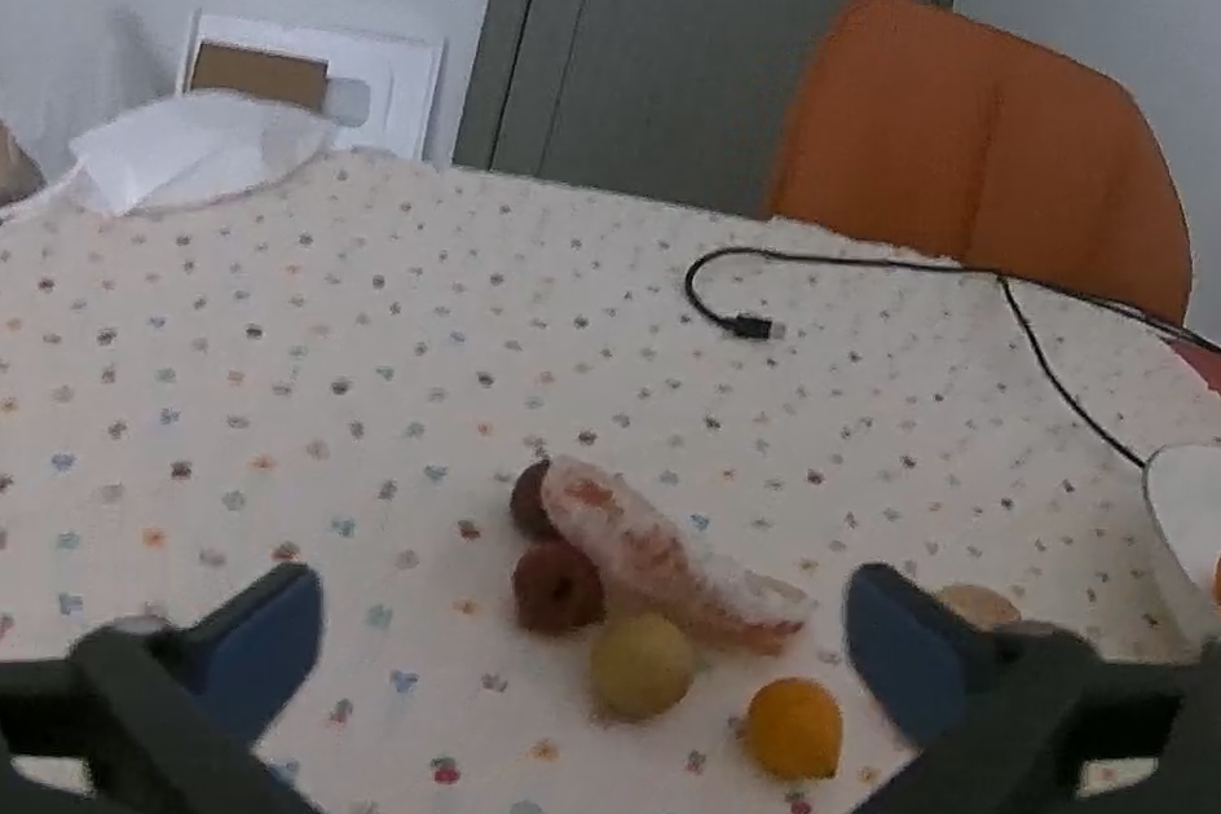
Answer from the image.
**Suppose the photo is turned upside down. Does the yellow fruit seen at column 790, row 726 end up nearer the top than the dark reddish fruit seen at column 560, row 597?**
yes

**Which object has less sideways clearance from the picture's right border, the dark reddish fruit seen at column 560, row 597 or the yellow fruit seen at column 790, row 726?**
the yellow fruit

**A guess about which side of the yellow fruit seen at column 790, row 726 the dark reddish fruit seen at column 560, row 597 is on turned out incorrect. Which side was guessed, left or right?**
right

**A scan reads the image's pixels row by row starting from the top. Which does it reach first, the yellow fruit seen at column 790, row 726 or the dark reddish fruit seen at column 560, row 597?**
the dark reddish fruit

